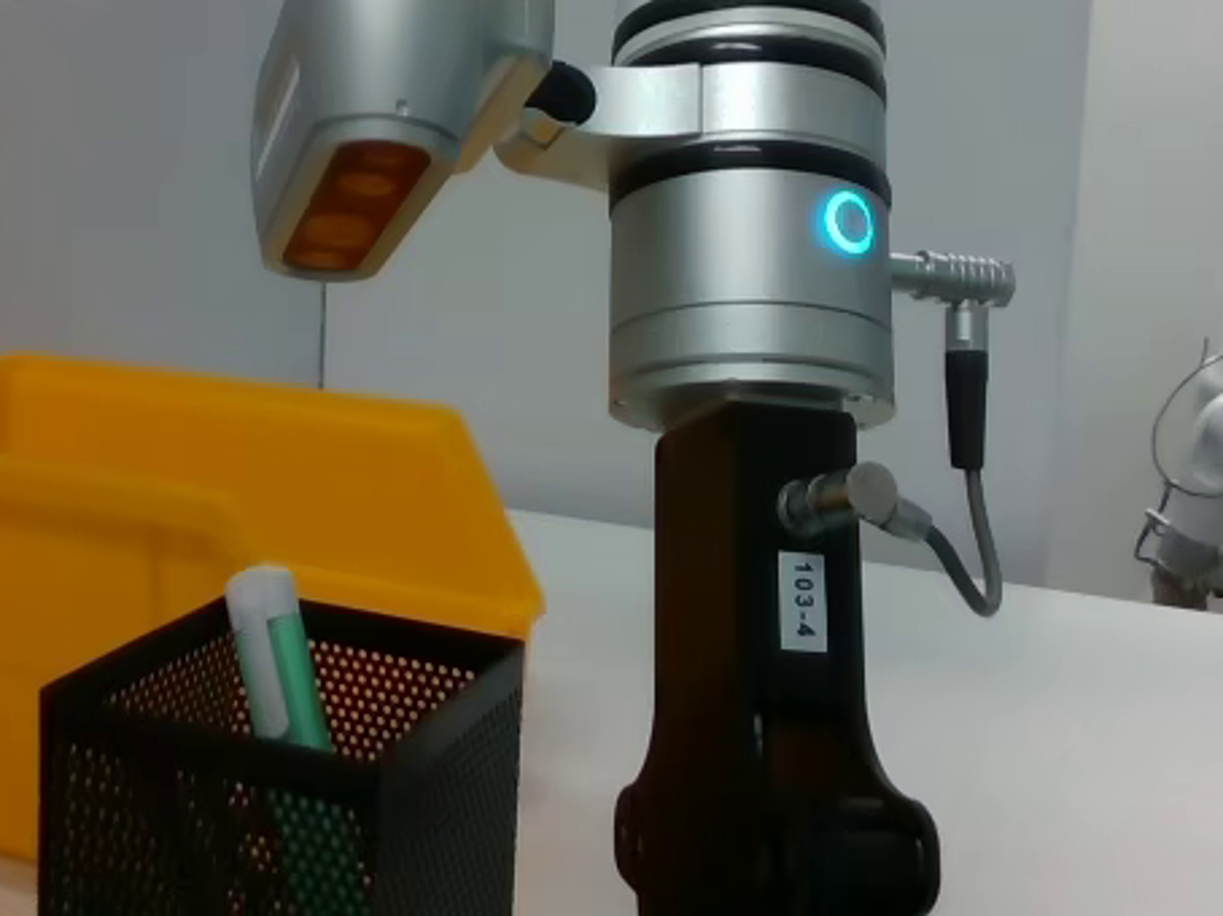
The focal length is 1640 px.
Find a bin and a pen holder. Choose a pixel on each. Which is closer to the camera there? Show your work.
Bin: at (49, 542), depth ~ 44.3 cm
Pen holder: at (292, 758), depth ~ 28.9 cm
Compare the depths: 28.9 < 44.3
Closer to the camera: pen holder
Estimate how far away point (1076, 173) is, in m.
0.819
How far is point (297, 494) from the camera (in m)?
0.559
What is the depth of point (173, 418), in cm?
57.8
